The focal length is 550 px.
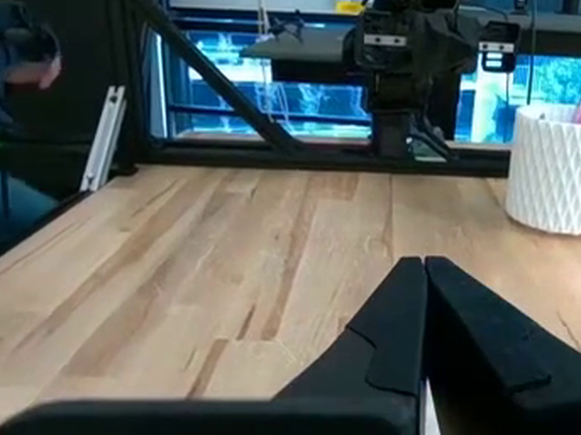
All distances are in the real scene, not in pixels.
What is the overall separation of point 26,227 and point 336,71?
66.2 centimetres

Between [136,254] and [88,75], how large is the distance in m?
0.407

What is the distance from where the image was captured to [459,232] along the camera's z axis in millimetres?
584

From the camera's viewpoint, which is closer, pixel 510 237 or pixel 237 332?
pixel 237 332

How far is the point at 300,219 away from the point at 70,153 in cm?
41.5

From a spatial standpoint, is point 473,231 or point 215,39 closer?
point 473,231

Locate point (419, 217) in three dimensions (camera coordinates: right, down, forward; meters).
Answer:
(0.150, 0.000, 0.622)

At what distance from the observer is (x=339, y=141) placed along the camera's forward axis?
843 mm

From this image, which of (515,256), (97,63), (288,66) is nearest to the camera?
(515,256)

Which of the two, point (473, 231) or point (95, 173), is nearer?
point (473, 231)

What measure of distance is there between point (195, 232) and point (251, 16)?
9.604 feet

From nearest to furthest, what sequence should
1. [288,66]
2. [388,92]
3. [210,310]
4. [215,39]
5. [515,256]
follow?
[210,310] < [515,256] < [388,92] < [288,66] < [215,39]

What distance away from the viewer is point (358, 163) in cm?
77.9

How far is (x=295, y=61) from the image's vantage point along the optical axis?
3.603ft

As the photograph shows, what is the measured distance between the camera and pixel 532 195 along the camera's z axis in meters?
0.565

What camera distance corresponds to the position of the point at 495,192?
0.696 m

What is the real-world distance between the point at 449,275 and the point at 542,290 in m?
0.422

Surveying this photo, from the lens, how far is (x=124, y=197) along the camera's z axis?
2.313ft

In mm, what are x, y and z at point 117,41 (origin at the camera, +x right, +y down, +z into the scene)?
(-231, -240, 772)

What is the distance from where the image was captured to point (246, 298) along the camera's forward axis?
47.1 centimetres

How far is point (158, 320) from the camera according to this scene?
0.444 metres

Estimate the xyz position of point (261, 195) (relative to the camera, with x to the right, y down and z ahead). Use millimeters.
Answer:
(-34, -28, 705)

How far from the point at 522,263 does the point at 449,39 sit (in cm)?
23.3
